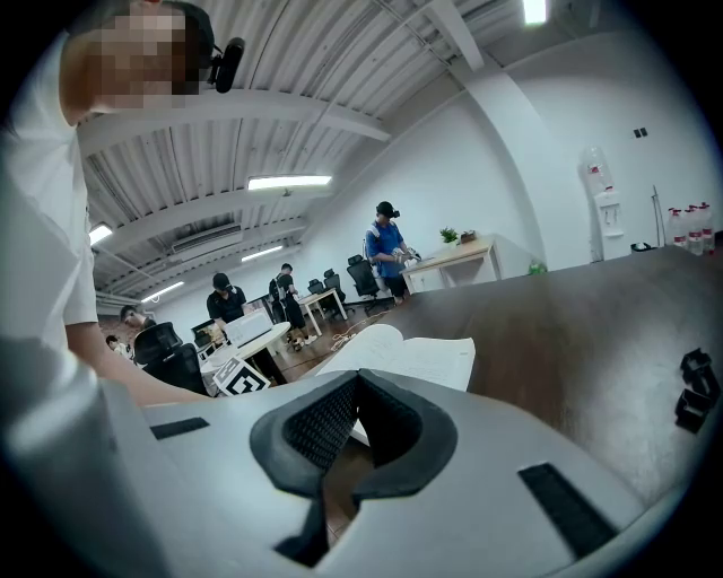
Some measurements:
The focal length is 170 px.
Question: Estimate depth: point x=246, y=348. Give it in meters.
Answer: 1.26

Question: Depth check: is point x=354, y=299 in front of point x=472, y=234 from the camera's point of view? Write 1 for yes and 0 for no.
Answer: 0

Question: Along the viewing direction, how far away is point x=292, y=255, in meters?
Answer: 5.03

Question: Compute the norm of the vector from point x=472, y=234 to point x=246, y=348. Give it in meters.
Answer: 2.82

Question: Report the depth value at point x=437, y=155. Give it in meters.
Answer: 1.90

Question: Need the closer of point x=427, y=235 and point x=329, y=228 to the camera.
Answer: point x=427, y=235

Question: how far point x=354, y=299 from point x=329, y=228
Give it in meters.
Answer: 2.01

